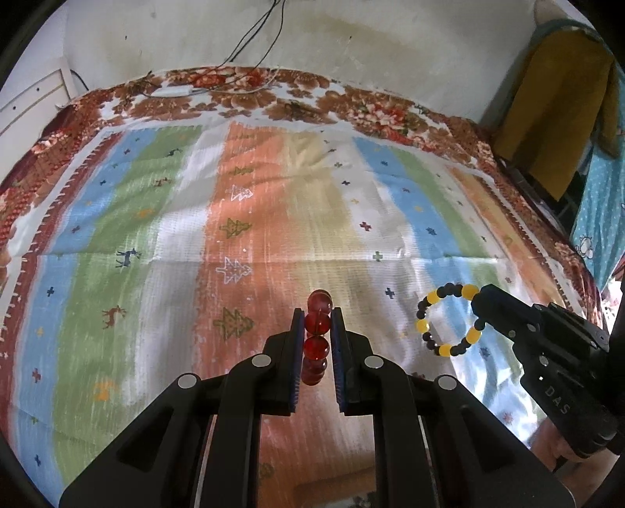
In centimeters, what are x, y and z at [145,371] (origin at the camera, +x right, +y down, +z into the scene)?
(-16.2, 10.7, 16.6)

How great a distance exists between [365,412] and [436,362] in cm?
23.7

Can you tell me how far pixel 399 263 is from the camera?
332 mm

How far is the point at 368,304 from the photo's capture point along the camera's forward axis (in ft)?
0.92

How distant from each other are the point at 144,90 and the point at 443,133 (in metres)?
1.15

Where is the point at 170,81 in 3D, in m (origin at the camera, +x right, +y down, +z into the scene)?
(-0.518, -0.624, 0.553)

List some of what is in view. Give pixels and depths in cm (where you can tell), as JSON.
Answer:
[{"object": "yellow-and-black bracelet", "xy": [449, 322]}, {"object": "striped bedspread", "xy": [156, 235], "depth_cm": 26.2}]

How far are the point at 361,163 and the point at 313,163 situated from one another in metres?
0.12

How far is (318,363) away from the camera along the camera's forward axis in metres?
0.12

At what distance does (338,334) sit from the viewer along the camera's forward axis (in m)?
0.10

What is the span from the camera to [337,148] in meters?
0.51

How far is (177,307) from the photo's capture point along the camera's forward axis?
0.22 m

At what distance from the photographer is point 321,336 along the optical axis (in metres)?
0.12

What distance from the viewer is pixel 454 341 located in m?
0.27

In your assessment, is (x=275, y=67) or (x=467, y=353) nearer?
(x=467, y=353)

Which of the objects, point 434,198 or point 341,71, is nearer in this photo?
point 434,198

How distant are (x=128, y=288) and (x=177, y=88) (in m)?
0.73

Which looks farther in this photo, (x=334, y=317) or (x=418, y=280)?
(x=418, y=280)
